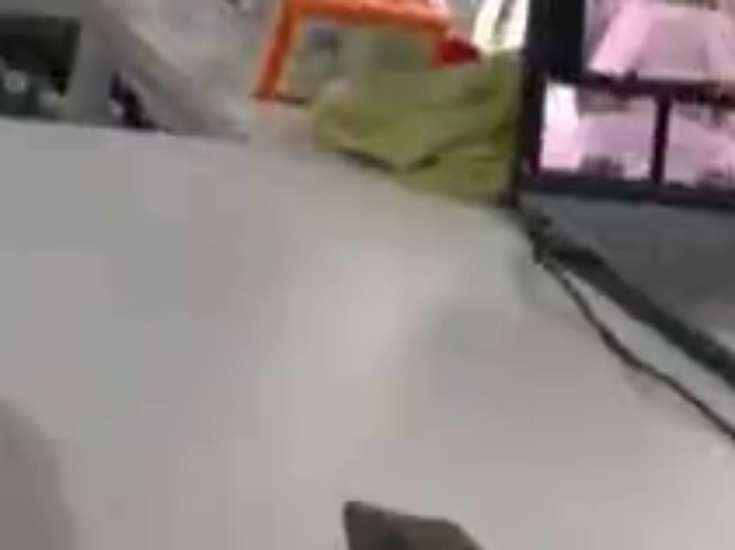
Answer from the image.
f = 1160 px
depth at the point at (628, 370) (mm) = 636
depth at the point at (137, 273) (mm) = 555
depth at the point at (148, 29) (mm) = 1058
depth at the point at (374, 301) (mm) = 616
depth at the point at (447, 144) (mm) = 837
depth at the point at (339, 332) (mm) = 565
